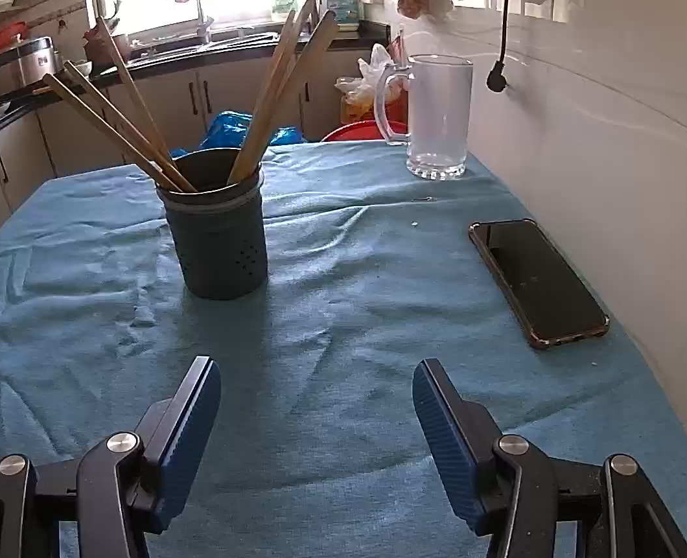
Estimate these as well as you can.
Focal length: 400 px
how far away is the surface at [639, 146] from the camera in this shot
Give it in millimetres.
~350 mm

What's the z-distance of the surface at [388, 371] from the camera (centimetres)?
~26.0 cm

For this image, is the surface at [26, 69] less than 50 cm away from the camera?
no

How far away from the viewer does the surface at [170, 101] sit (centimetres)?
~126.8 cm

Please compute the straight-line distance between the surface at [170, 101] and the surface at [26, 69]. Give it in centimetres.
~66.3 cm

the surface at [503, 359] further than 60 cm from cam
no

